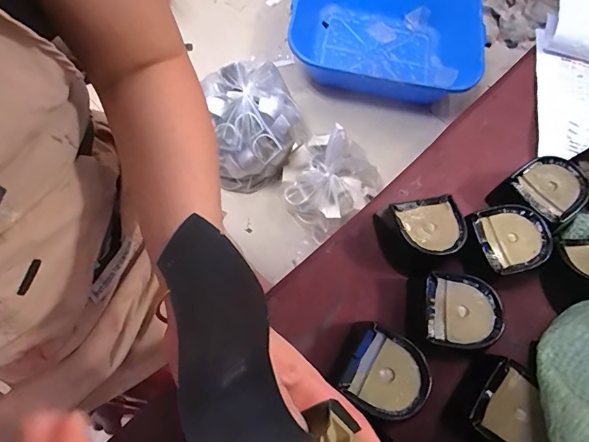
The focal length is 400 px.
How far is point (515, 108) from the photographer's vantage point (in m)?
0.42

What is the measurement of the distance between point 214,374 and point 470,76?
1306 mm

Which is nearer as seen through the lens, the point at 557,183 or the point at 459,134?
the point at 557,183

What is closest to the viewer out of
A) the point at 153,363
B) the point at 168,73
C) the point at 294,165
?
the point at 168,73

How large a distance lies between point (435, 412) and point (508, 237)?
0.15 m

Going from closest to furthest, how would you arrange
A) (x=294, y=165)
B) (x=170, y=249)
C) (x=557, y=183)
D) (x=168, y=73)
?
(x=170, y=249)
(x=168, y=73)
(x=557, y=183)
(x=294, y=165)

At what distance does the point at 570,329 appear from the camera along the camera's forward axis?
0.873 feet

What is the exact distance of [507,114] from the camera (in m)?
0.42

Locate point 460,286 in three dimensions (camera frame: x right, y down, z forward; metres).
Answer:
(0.128, 0.050, 0.309)

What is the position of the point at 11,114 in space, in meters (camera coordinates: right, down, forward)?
(-0.151, -0.057, 0.213)

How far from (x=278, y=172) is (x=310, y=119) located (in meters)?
0.25

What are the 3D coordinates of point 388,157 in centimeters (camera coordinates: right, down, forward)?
(28.0, -18.9, 119.7)

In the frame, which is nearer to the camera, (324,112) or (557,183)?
(557,183)

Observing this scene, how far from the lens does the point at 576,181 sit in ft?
1.13

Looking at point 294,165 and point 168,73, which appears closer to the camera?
point 168,73

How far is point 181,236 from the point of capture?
254 millimetres

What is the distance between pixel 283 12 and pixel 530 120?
1.22 meters

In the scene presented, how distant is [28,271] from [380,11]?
56.17 inches

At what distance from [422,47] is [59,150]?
1.34 metres

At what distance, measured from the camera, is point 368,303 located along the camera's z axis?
1.094ft

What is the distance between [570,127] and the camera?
16.34 inches

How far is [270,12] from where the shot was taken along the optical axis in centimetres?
143.0

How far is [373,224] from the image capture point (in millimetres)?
367
